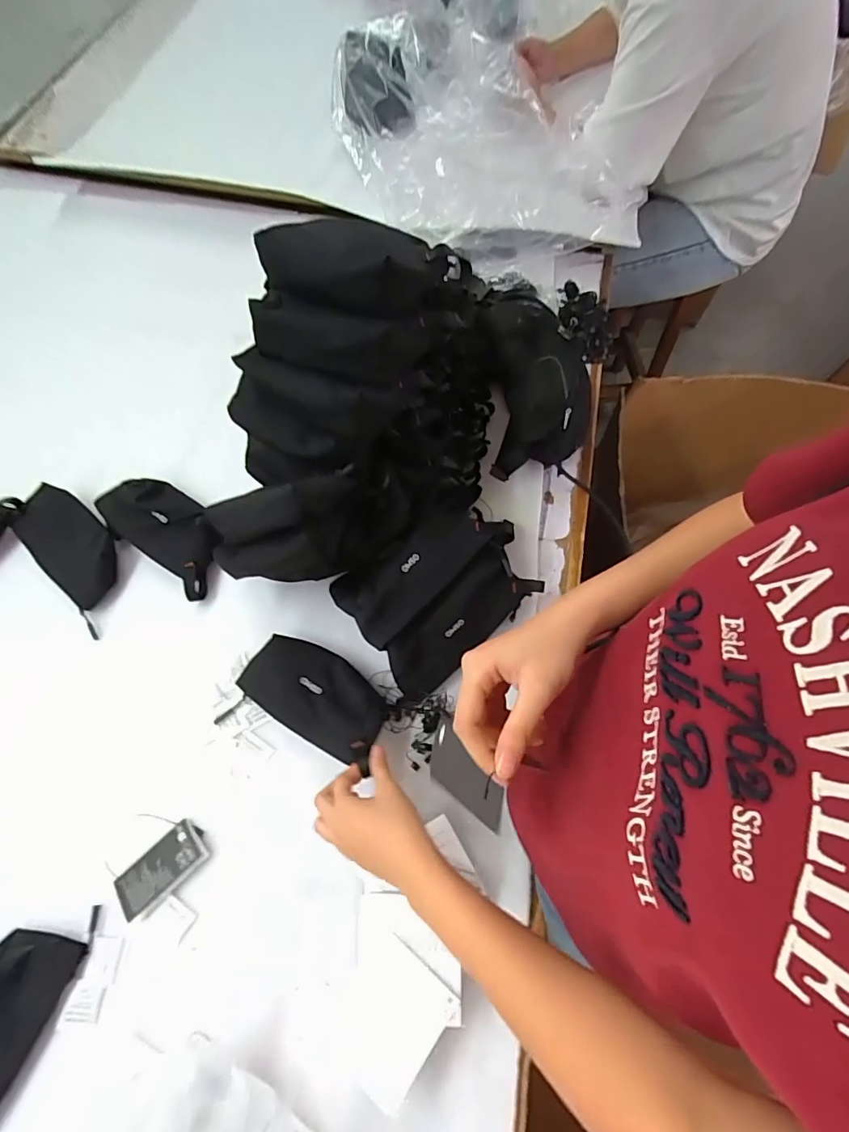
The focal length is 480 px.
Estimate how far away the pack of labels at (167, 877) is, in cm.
50.8
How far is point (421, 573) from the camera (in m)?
0.54
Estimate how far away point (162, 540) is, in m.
0.64
